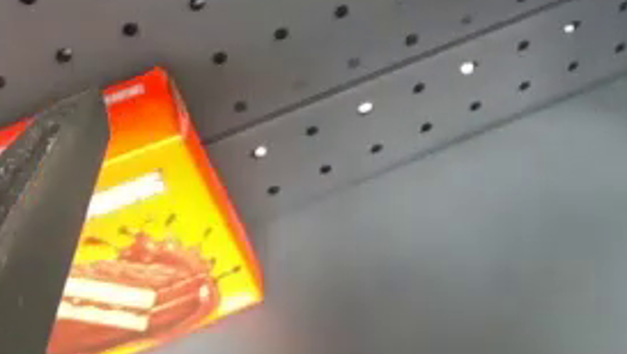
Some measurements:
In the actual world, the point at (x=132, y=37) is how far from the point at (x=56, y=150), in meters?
0.174 m

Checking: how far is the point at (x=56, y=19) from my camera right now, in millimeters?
256 mm

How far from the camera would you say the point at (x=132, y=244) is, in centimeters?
27.5 cm

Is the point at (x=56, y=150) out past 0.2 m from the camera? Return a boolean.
false

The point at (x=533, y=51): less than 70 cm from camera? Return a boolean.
true

